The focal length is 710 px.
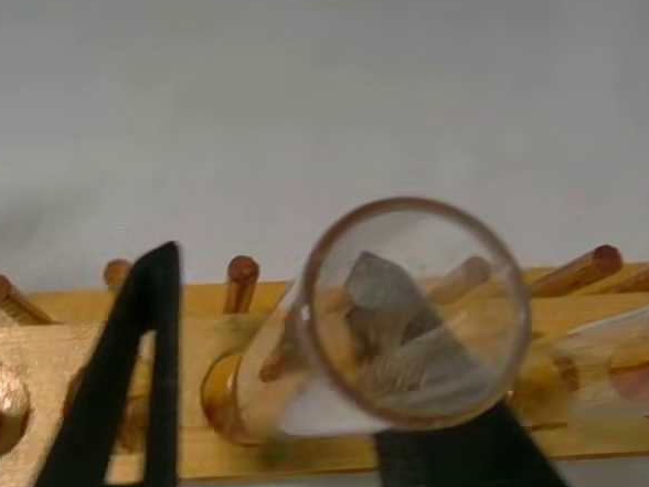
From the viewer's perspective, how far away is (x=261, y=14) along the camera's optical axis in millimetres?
299

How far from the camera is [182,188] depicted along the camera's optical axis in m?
0.265

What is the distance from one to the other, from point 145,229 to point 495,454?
19.3 centimetres

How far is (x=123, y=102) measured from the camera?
27.5 centimetres

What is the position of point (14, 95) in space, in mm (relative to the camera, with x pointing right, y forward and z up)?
(-122, 270, 59)

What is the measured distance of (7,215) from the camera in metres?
0.251

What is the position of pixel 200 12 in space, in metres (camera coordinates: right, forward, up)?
(-0.052, 0.296, 0.095)

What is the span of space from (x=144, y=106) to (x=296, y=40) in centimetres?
6.8

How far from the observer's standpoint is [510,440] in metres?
0.089

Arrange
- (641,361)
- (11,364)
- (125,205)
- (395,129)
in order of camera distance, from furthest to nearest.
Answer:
(395,129) → (125,205) → (641,361) → (11,364)

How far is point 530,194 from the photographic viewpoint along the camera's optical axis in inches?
11.24

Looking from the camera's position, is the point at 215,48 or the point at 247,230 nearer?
the point at 247,230

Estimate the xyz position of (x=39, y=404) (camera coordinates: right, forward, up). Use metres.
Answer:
(-0.062, 0.146, -0.035)

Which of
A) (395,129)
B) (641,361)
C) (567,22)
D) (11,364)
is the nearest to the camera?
(11,364)

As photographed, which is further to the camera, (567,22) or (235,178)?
(567,22)

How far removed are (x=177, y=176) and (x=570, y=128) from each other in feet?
0.505

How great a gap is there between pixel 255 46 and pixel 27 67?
0.304 ft

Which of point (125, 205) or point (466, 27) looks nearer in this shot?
point (125, 205)

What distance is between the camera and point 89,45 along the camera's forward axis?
28.3 centimetres

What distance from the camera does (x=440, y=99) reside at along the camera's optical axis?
29.6cm

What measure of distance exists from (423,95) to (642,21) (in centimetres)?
10.1

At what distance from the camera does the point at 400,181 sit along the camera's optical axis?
280 mm
